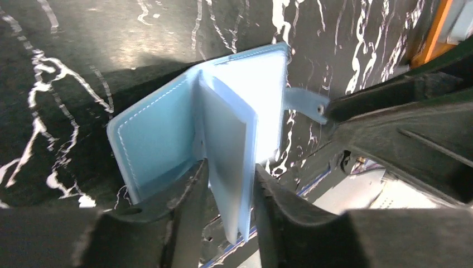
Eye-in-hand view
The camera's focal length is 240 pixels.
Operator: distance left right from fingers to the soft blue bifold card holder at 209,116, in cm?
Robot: Roughly 1.1 cm to the left for the soft blue bifold card holder at 209,116.
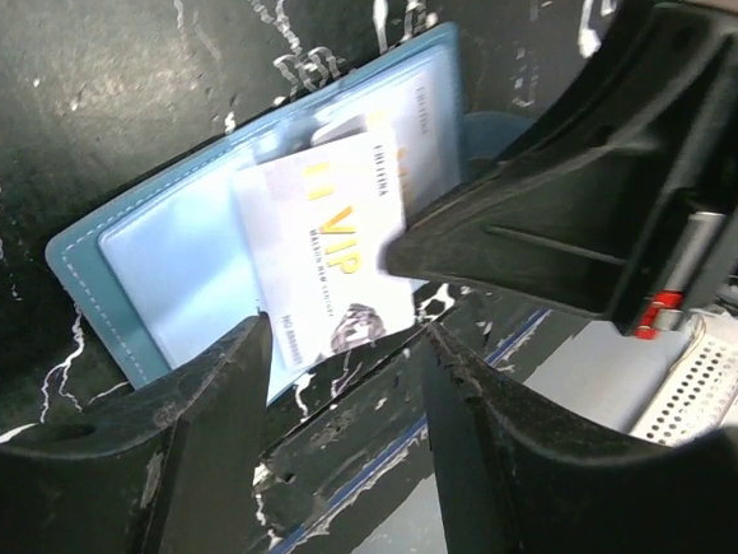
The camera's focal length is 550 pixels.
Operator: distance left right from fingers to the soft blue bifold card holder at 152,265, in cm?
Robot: Roughly 5.4 cm to the left for the soft blue bifold card holder at 152,265.
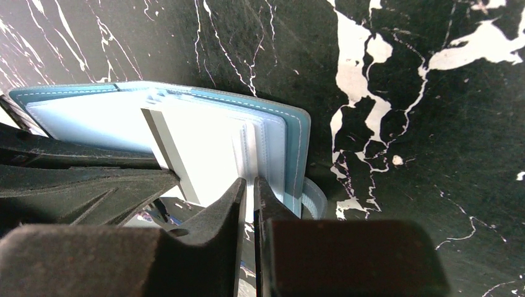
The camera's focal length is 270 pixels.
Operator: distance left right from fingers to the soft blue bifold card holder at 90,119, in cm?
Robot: Roughly 8.4 cm to the left for the soft blue bifold card holder at 90,119.
